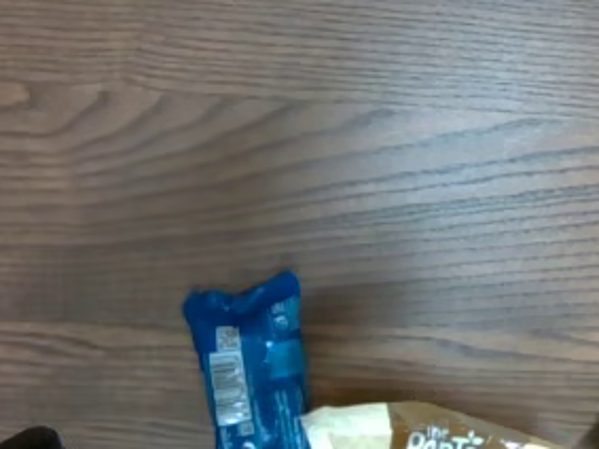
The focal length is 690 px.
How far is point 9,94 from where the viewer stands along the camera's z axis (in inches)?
15.24

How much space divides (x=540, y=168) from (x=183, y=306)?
209 mm

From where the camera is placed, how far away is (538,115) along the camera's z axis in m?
0.365

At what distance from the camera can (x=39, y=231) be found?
39.0 centimetres

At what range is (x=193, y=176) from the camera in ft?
1.255

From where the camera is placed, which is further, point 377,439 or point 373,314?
point 373,314

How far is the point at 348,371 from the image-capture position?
0.382m

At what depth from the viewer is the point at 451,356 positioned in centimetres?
37.7

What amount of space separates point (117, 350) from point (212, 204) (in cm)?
9.3

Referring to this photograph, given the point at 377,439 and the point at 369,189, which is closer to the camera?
the point at 377,439

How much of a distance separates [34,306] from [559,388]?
28.9 centimetres

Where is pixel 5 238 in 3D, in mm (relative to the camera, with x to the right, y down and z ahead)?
(-149, 7, 392)

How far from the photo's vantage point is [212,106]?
37.9 centimetres

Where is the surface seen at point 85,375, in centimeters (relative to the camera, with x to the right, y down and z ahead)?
(-11.0, 8.1, 39.4)

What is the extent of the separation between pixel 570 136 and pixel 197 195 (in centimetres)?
20.6

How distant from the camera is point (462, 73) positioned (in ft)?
1.206
